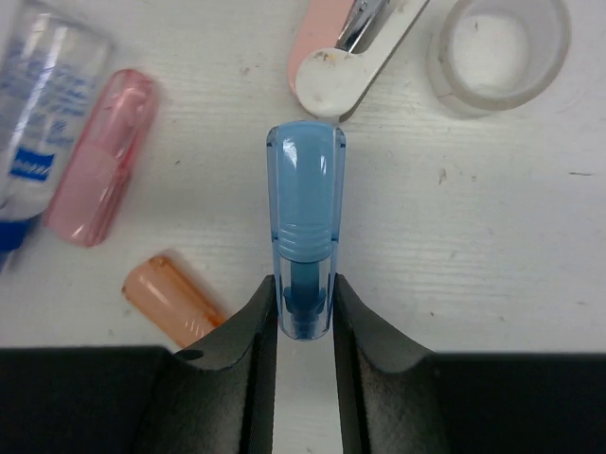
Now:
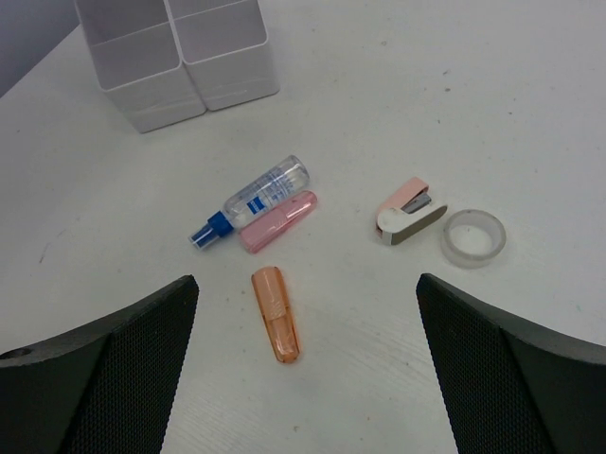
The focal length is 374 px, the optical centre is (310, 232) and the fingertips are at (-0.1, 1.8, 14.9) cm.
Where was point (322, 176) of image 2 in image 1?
[134, 14]
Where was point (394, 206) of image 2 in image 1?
[322, 46]
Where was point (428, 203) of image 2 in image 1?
[391, 4]
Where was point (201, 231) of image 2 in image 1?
out of view
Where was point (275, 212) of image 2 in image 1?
[85, 152]
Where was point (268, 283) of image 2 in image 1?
[158, 293]
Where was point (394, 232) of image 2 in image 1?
[343, 112]
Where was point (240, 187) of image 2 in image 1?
out of view
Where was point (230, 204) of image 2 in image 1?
out of view
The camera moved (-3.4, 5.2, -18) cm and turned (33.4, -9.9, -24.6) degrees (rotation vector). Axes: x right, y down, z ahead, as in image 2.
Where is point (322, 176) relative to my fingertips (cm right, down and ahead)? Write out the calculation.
Match in image 1: (134, 14)
Lens distortion: small
Without the rotation = (134, 14) rotated by (-33.4, 9.9, 24.6) degrees = (271, 222)
Parallax in x = 271 - 322 = -51 px
Pixels from centre = 271 - 310 = -39 px
Depth = (focal length · move right - pixels from centre · move ahead) / parallax = (374 · (-3.4) - (-39) · (-18)) / (-51) = (-1271.6 - 702) / (-51) = -1973.6 / (-51) = 38.7 cm
Right of the camera = (x - centre x) · depth / focal length = (322 - 310) · 38.7 / 374 = 1.2 cm
Down from the camera = (y - centre y) · depth / focal length = (176 - 232) · 38.7 / 374 = -5.8 cm
From the fingertips = (right, down, depth) - fingertips = (1.2, -5.8, 38.7) - (-0.1, 1.8, 14.9) = (1.3, -7.6, 23.8) cm
Between the fingers? no
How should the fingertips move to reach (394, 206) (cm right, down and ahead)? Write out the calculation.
Match in image 1: (322, 46)
Lens distortion: small
Without the rotation = (322, 46) rotated by (-33.4, 9.9, 24.6) degrees = (410, 304)
Parallax in y = 304 - 206 = 98 px
Pixels from centre = 304 - 232 = 72 px
Depth = (focal length · move down - pixels from centre · move ahead) / parallax = (374 · 5.2 - 72 · (-18)) / 98 = (1944.8 - (-1296)) / 98 = 3240.8 / 98 = 33.1 cm
Right of the camera = (x - centre x) · depth / focal length = (394 - 310) · 33.1 / 374 = 7.4 cm
Down from the camera = (y - centre y) · depth / focal length = (206 - 232) · 33.1 / 374 = -2.3 cm
From the fingertips = (right, down, depth) - fingertips = (7.4, -2.3, 33.1) - (-0.1, 1.8, 14.9) = (7.5, -4.1, 18.2) cm
Between the fingers? no
